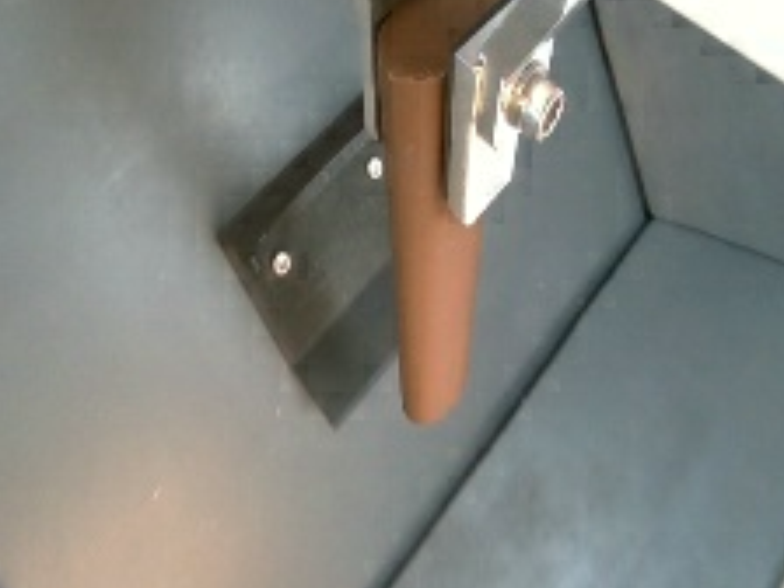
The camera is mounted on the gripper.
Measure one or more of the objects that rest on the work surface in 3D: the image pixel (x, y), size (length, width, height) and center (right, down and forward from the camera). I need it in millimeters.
black metal plate: [313, 250], [107, 107, 68], [-25, -20, 321] mm

